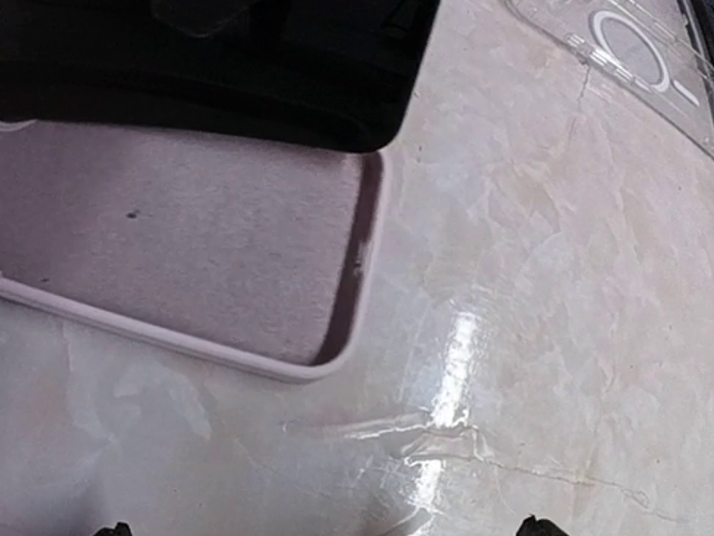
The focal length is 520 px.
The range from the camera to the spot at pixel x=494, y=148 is 17.8 cm.
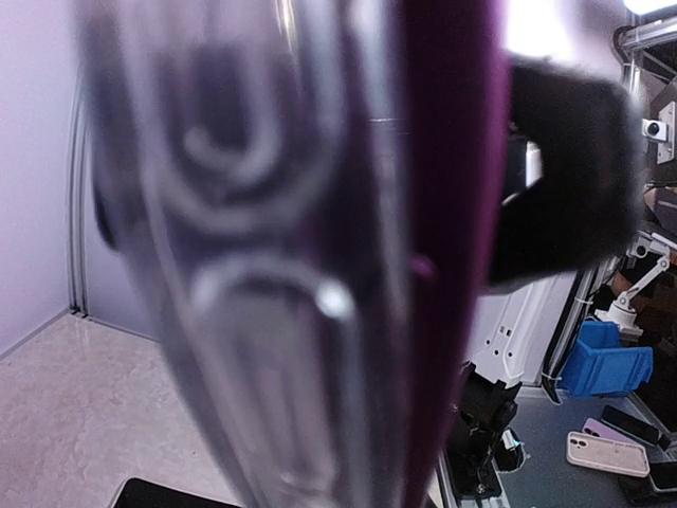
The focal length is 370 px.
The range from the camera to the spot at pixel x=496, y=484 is 41.7 cm.
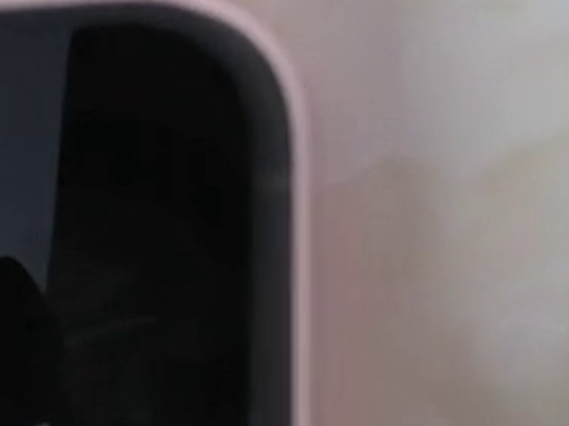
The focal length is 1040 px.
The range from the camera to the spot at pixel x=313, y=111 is 10.5 cm.
